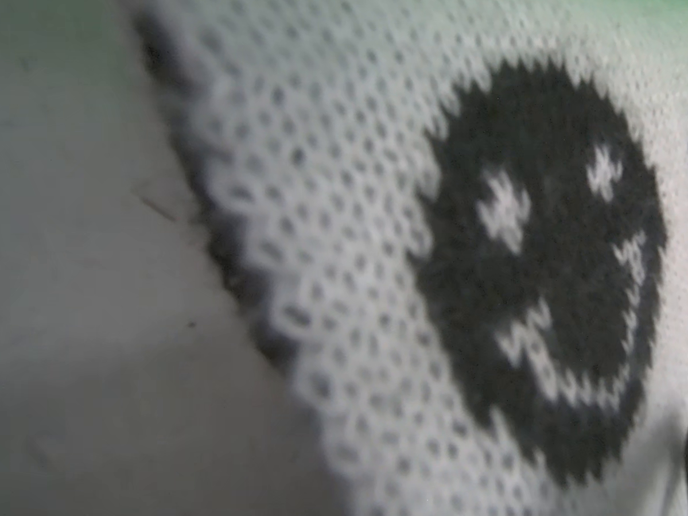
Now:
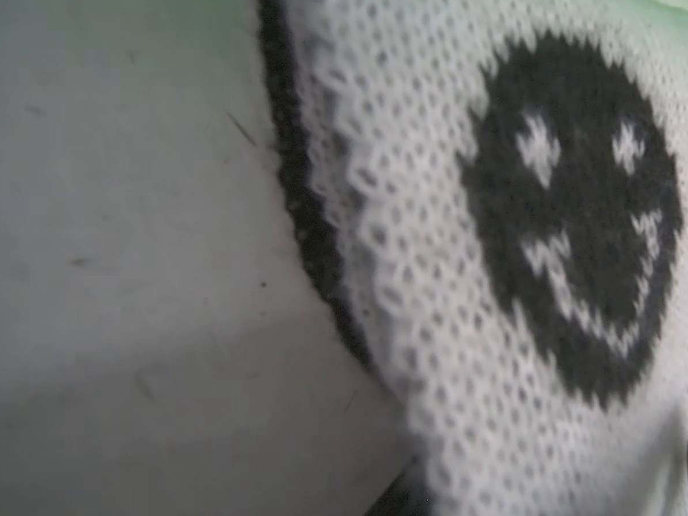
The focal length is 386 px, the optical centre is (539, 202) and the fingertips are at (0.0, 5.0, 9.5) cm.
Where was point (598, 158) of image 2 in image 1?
[572, 197]
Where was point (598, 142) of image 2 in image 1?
[571, 178]
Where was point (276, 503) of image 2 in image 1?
out of view
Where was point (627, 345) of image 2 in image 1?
[618, 394]
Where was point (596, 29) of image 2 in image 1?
[559, 45]
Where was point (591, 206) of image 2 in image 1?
[569, 255]
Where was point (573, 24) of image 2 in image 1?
[532, 45]
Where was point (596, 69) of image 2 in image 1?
[563, 94]
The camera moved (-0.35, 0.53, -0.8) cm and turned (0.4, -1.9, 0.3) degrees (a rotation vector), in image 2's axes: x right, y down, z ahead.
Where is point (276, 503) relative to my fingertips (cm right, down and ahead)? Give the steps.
Same point in image 1: out of view, so can't triangulate
Estimated depth ≈ 7.6 cm
Right of the camera ≈ -5.2 cm
Down from the camera ≈ 5.5 cm
From the fingertips = (right, down, depth) − fingertips = (-5.2, 5.5, 7.6) − (0.0, 5.0, 9.5) = (-5.2, 0.5, -1.9) cm
Is that point where the fingertips would close? no
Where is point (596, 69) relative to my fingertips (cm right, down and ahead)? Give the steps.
Same point in image 1: (563, 94)
Lens distortion: small, but non-square pixels can throw off triangulation
Estimated depth ≈ 8.2 cm
Right of the camera ≈ 1.2 cm
Down from the camera ≈ -2.6 cm
From the fingertips = (right, down, depth) − fingertips = (1.2, -2.6, 8.2) − (0.0, 5.0, 9.5) = (1.2, -7.6, -1.3) cm
Is that point where the fingertips would close? no
